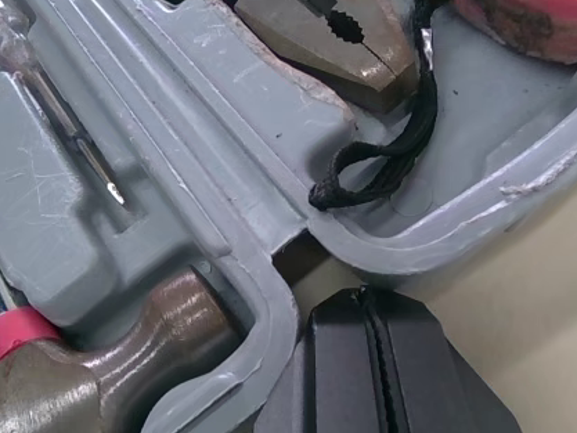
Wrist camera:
- lens-to-spot at (267, 260) distance: 3.5 inches
- lens-to-spot at (395, 10) distance: 4.3 inches
- spatial distance the spot at (346, 305) to the spot at (395, 10): 2.3 inches
- the spot at (482, 0) camera depth: 4.1 inches
- the spot at (482, 0) ↔ the spot at (195, 305) distance: 3.0 inches
- the spot at (262, 244) depth from viewpoint: 3.5 inches
